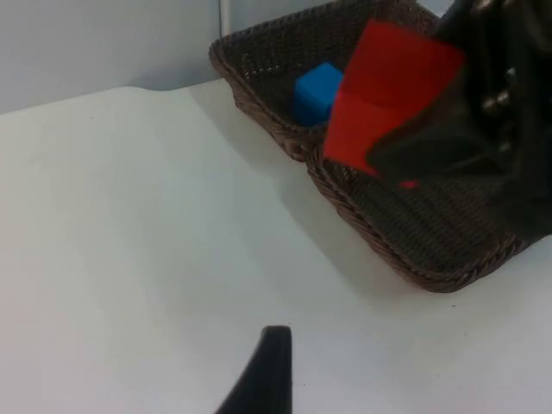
<question>Between the spot at pixel x=517, y=269 and the spot at pixel x=305, y=338, how far is it? [cm]</question>
<answer>Approx. 22 centimeters</answer>
<question>Between the spot at pixel x=266, y=294 and the spot at pixel x=260, y=204, how far is it? [cm]</question>
<answer>Approx. 11 centimeters</answer>
<question>Between the spot at pixel x=342, y=328 and the spot at pixel x=53, y=256, how far is it? [cm]</question>
<answer>Approx. 28 centimeters</answer>
<question>What's the depth to the spot at pixel x=269, y=36? [cm]</question>
<answer>Approx. 64 centimeters</answer>
<question>Please identify which of the spot at pixel x=260, y=204 and the spot at pixel x=342, y=328 is nearest the camera.</question>
<answer>The spot at pixel x=342, y=328</answer>
<question>Work out how far the spot at pixel x=53, y=256 is from the camera's viewpoint. [cm]</question>
<answer>Approx. 50 centimeters</answer>
<question>I want to know how far the spot at pixel x=517, y=269 is from the camera. [cm]</question>
<answer>Approx. 52 centimeters</answer>
